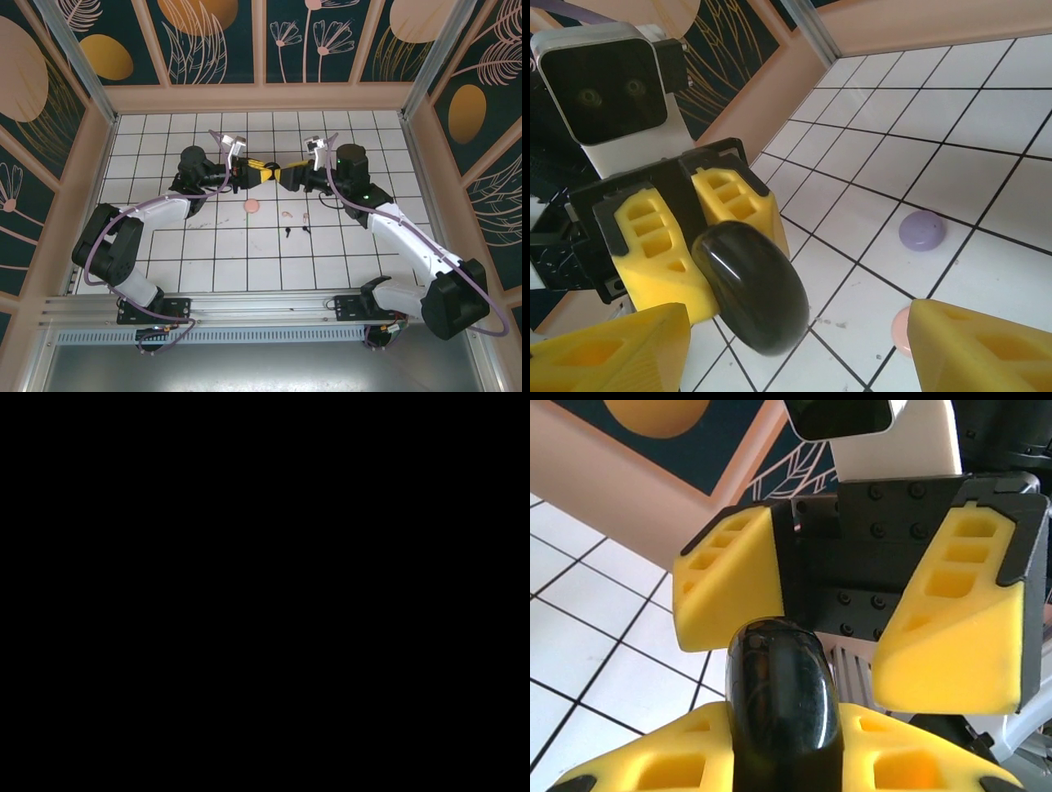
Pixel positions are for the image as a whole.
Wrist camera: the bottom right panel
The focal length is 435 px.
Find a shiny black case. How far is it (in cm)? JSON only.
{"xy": [780, 700], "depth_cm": 7.3}
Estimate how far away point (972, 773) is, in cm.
6.4
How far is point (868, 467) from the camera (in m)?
0.18
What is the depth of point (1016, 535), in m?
0.11
